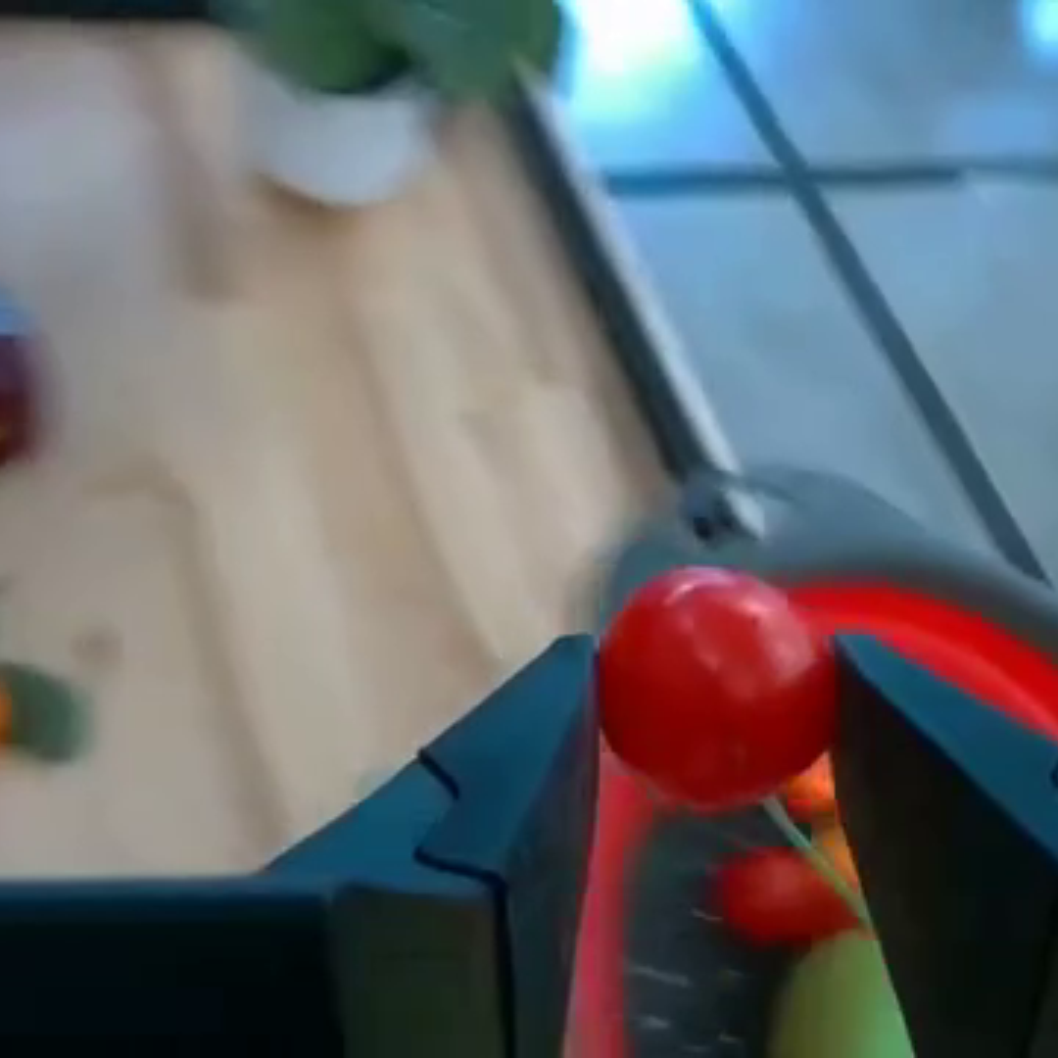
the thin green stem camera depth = 27.3 cm
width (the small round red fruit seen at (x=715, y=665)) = 2.4 cm
